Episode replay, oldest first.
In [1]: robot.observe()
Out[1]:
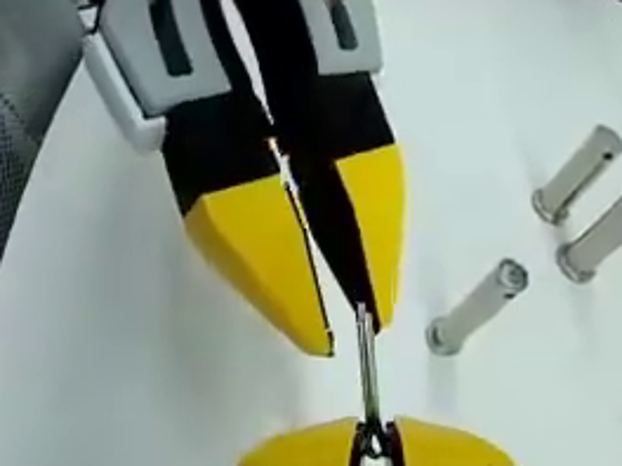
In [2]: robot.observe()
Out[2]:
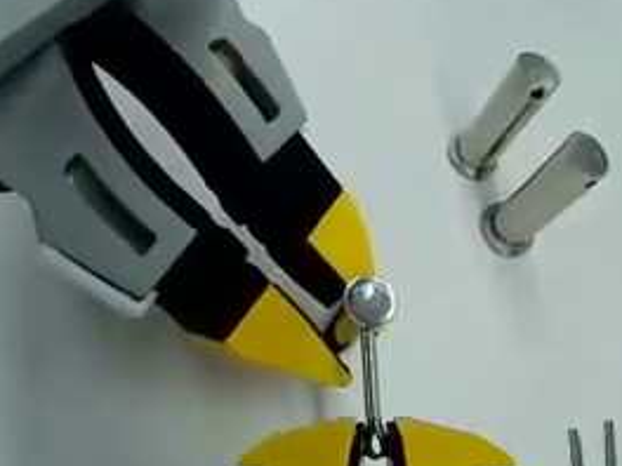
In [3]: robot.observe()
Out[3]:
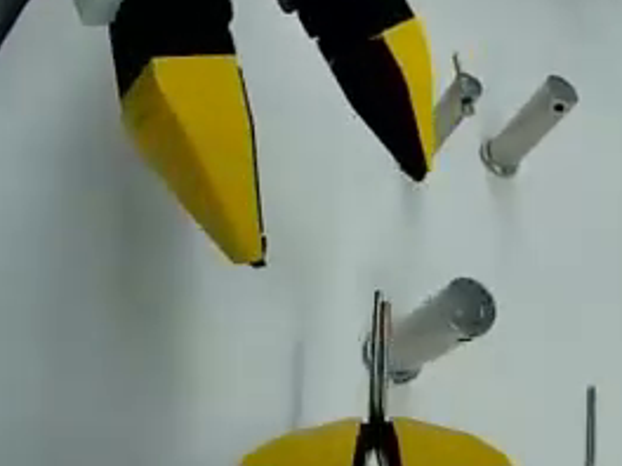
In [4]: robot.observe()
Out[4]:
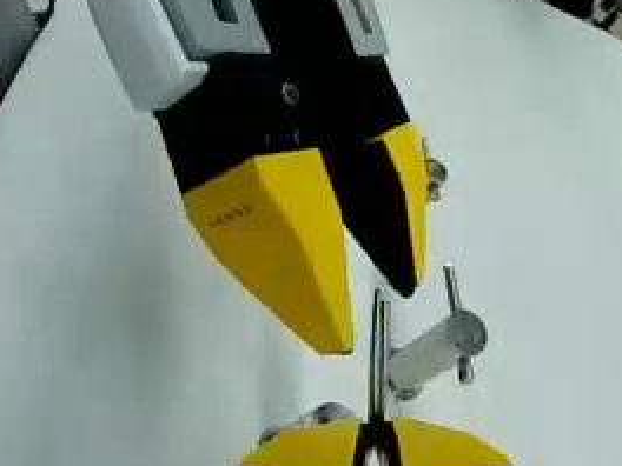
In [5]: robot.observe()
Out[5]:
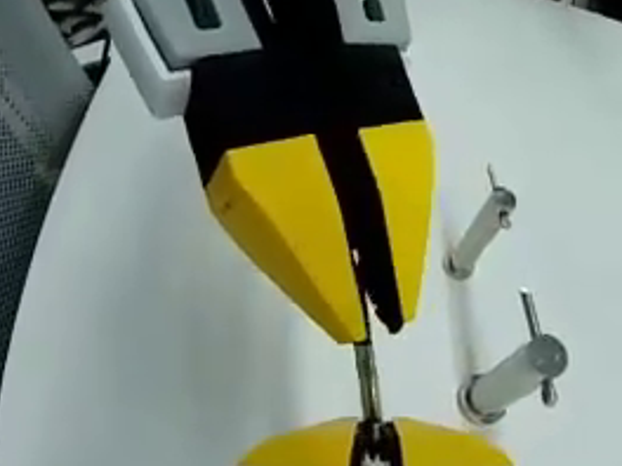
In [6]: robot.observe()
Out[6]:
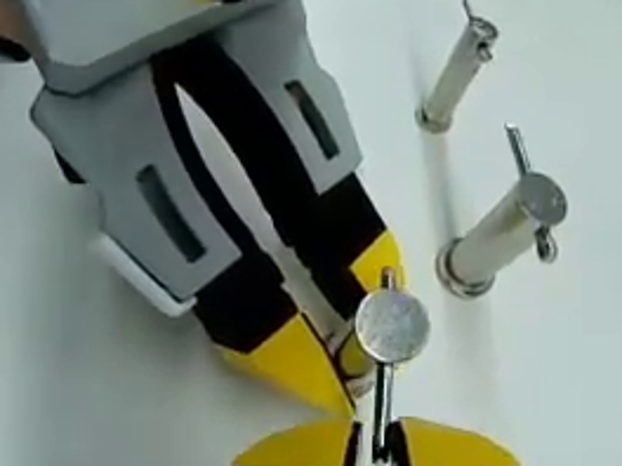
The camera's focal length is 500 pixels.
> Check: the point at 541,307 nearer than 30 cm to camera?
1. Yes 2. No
1
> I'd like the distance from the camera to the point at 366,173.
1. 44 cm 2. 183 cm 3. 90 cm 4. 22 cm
4
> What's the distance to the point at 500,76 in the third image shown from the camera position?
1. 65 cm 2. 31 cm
2
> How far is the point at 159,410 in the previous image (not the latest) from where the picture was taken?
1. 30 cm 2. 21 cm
2
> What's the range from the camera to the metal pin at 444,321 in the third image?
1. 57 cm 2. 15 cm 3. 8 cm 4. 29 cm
2
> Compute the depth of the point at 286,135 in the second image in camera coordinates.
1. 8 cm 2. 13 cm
2
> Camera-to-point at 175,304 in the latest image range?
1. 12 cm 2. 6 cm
1
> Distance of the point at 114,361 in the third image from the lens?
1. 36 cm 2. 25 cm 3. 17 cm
3
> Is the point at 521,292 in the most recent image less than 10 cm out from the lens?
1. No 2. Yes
1
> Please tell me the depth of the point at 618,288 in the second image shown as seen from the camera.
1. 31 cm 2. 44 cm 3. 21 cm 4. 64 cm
3
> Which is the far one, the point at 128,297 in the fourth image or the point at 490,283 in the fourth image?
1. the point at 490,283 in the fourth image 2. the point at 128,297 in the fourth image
1
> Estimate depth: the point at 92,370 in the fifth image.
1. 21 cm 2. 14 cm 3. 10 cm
1
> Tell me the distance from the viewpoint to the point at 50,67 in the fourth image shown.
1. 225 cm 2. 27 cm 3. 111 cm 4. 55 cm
2
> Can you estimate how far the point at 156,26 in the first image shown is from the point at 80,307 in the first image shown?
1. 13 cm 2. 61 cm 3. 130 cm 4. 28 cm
1
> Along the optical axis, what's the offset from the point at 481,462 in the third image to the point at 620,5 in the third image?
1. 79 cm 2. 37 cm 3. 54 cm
2
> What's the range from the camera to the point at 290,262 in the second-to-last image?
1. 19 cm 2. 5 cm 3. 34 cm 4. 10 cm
4
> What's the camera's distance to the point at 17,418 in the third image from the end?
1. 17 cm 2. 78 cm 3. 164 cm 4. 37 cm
1
